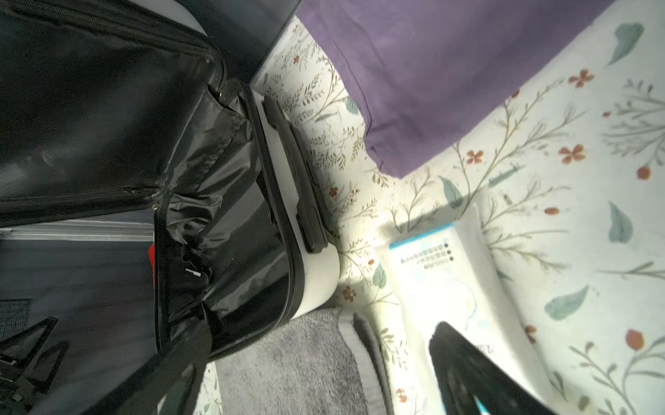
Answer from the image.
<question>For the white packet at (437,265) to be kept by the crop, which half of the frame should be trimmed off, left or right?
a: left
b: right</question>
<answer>a</answer>
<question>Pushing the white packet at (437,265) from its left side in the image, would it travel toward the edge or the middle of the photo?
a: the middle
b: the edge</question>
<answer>b</answer>
